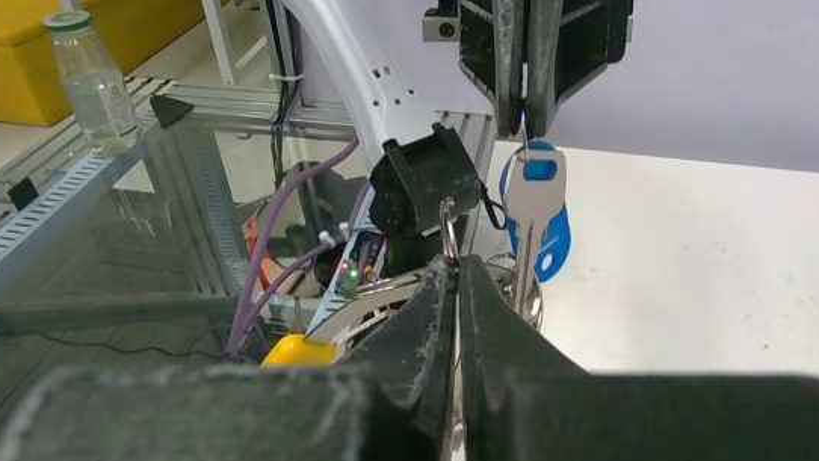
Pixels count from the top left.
<question>Longest visible extent of the bottle?</question>
<answer>Approximately 170 mm</answer>
<question>I want to know how far the silver key seen at (534, 201) is from the bottle seen at (91, 79).</question>
<answer>Approximately 703 mm</answer>
<question>Say the depth of the silver key seen at (534, 201).</question>
<answer>Approximately 165 mm</answer>
